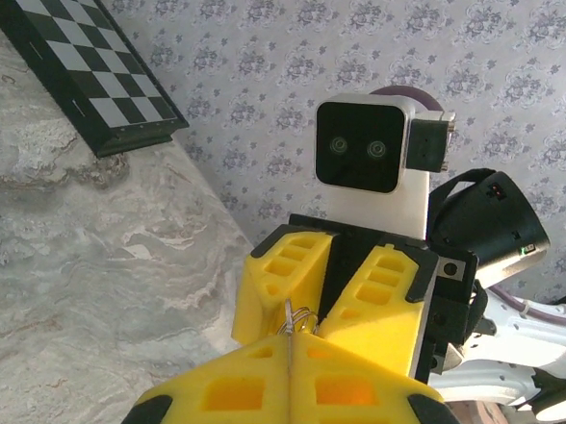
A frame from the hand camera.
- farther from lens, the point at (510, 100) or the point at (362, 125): The point at (510, 100)
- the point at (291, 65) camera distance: 25.3 in
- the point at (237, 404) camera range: 2.7 in
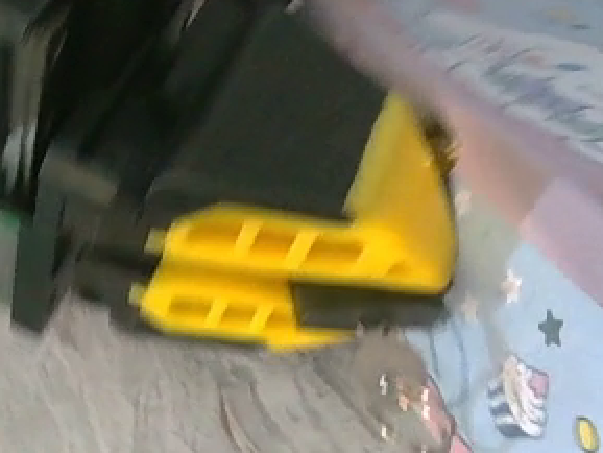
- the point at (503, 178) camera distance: 6.7 in
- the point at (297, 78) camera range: 6.7 in
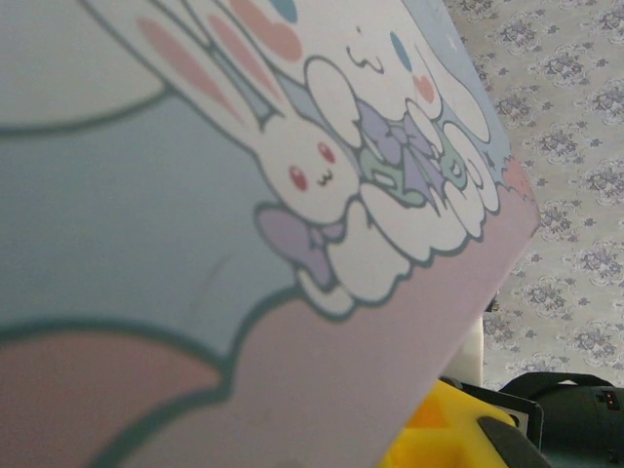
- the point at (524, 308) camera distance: 22.8 in
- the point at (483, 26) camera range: 24.2 in
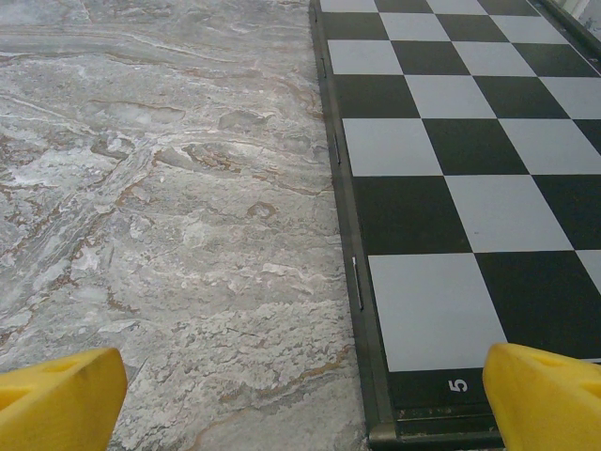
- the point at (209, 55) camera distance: 11.4 in
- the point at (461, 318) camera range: 4.7 in
